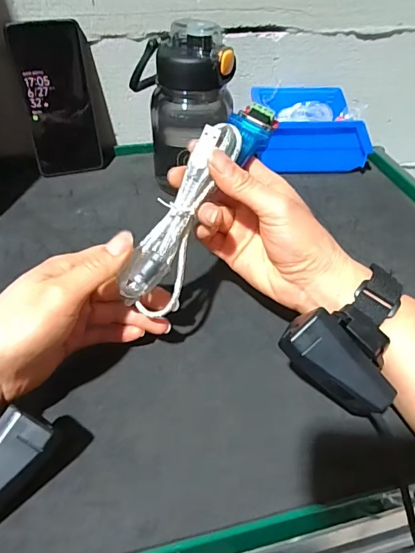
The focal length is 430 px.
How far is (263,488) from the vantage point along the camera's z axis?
0.267m

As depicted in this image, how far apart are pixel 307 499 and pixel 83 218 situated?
0.347 metres

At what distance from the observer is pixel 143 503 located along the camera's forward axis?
0.834ft

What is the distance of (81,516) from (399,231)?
383 mm

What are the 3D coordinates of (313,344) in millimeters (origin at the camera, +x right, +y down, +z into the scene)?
(63, 40, 255)

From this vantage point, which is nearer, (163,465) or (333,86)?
(163,465)

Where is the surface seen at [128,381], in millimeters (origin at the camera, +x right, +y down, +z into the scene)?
(-58, 77, 316)

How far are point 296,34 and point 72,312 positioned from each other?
1.516ft

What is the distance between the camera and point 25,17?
1.478 feet

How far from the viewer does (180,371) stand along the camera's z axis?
0.324 m

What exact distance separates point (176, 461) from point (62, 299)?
12.4 cm

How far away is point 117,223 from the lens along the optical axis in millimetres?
467

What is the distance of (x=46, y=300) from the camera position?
0.250 m

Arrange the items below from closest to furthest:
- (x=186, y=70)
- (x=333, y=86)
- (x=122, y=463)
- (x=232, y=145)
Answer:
(x=122, y=463) < (x=232, y=145) < (x=186, y=70) < (x=333, y=86)

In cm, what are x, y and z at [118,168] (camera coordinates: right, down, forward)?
(-11.3, -13.6, 54.3)

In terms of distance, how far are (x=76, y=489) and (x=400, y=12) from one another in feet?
2.075

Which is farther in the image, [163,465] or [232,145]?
[232,145]

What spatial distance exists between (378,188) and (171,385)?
36.2 centimetres

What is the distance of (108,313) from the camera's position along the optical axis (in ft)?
1.054

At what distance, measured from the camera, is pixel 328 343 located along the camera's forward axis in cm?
25.5

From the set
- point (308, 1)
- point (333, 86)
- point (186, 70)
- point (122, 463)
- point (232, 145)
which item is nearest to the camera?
point (122, 463)

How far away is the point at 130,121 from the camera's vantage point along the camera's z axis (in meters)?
0.554

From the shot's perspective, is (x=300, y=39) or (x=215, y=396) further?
(x=300, y=39)
